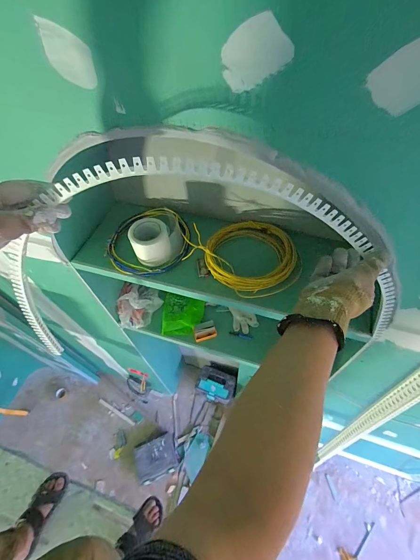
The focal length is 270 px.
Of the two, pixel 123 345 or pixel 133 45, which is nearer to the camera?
pixel 133 45

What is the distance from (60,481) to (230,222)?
1.226 m

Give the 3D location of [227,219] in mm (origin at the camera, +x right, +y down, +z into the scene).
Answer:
(59, -208, 908)

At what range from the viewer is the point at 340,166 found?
0.354 meters

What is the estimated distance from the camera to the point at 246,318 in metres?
1.181

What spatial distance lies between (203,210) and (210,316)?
1.668 feet

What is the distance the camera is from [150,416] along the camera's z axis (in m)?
2.271

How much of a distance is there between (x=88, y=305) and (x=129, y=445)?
1545mm

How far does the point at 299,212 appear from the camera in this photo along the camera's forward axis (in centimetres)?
81.2

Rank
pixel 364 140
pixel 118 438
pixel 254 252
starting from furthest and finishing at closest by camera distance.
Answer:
pixel 118 438
pixel 254 252
pixel 364 140

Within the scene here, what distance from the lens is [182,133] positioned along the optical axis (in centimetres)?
38.4

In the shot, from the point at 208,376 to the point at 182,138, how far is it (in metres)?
2.137

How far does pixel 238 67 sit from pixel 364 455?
2387 mm

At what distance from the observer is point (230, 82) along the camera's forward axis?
319 mm

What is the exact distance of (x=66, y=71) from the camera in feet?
1.223

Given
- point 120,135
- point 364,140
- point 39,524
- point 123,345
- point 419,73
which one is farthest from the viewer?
point 123,345

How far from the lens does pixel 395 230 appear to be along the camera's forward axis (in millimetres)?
428

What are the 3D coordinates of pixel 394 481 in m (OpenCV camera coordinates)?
(1.394, 1.526, 2.016)

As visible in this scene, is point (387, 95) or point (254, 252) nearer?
point (387, 95)

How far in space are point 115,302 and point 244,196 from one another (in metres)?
0.714

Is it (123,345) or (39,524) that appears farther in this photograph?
(123,345)

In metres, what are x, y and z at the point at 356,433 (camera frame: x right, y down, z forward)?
(0.466, 0.489, 0.847)

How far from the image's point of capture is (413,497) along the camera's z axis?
76.46 inches
